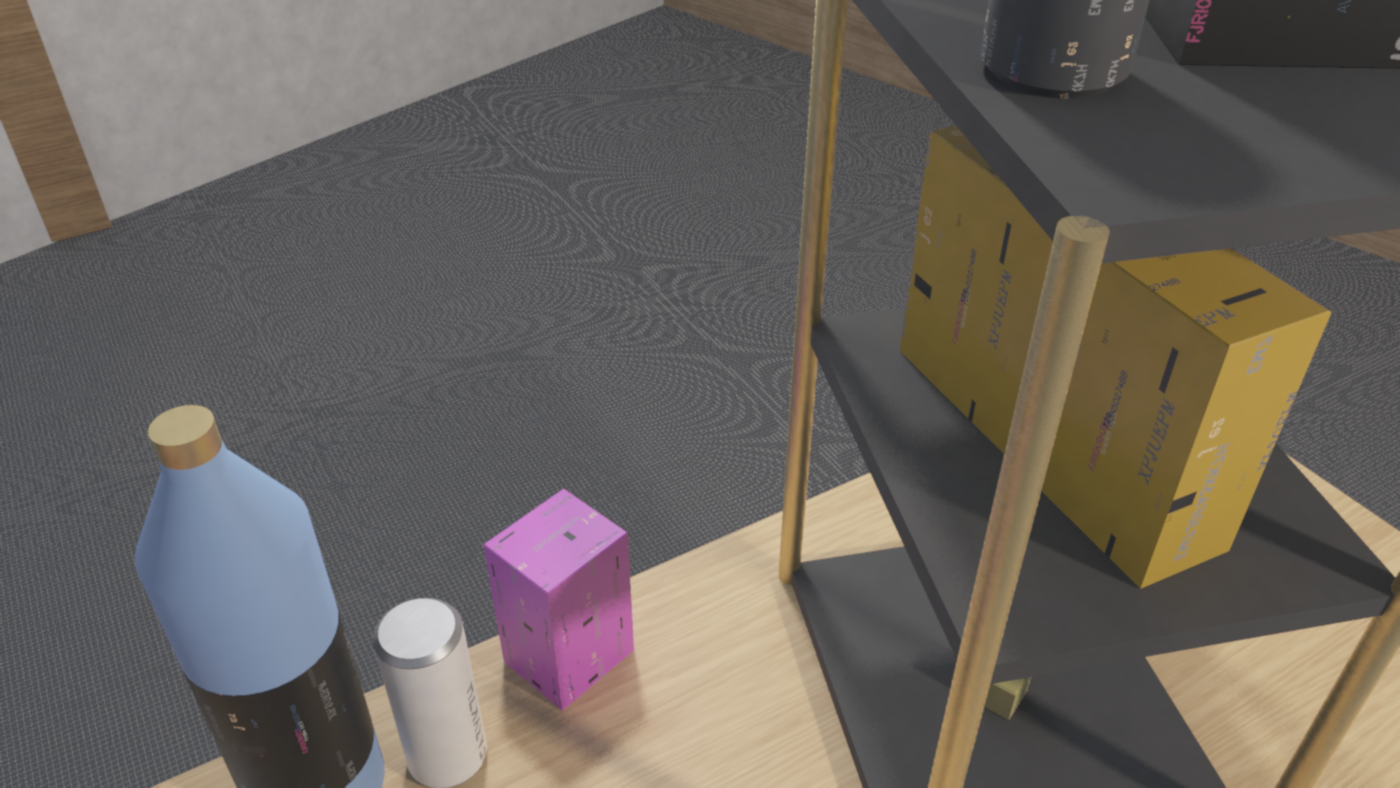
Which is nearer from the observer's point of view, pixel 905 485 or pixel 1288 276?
pixel 905 485

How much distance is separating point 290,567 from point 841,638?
40.1cm

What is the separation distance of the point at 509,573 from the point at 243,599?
19.6 centimetres

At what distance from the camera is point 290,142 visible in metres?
3.304

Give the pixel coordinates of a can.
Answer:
(431, 691)

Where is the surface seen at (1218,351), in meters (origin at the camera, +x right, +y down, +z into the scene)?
(0.214, -0.018, 0.471)

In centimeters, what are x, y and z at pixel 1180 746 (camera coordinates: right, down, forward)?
(31.8, 23.4, 75.7)

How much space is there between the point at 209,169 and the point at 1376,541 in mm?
3024

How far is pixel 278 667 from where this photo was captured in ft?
2.025

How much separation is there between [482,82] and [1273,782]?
132.26 inches

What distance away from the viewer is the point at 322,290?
2758 mm

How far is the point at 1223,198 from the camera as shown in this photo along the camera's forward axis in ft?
1.281

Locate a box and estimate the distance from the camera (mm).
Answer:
(1141,377), 517 mm

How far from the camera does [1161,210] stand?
1.261ft

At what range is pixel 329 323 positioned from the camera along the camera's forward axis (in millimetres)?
2653

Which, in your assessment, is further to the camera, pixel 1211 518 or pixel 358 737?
pixel 358 737

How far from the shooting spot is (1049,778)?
29.08 inches

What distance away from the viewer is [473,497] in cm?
221.0

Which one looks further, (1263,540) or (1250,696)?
(1250,696)
